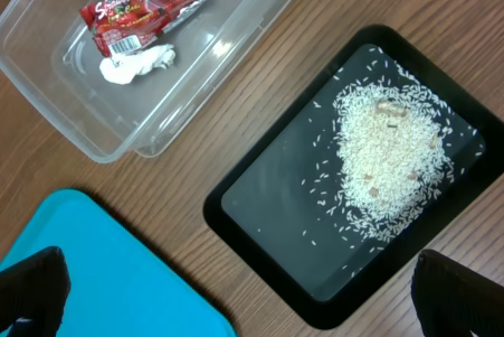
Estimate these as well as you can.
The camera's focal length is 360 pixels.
- Is the black tray at column 326, row 274 on the left or right of the gripper as seen in the photo?
= right
- Quick one: in the hand's frame, is the black tray at column 326, row 274 up or down from the tool line, and how far? Report lengths in centimeters. Just the number. Positive means up.
= -23.9
- What's the remaining forward stroke to the black tray at column 326, row 274? Report lengths in centimeters. Just the number.
= 23.3
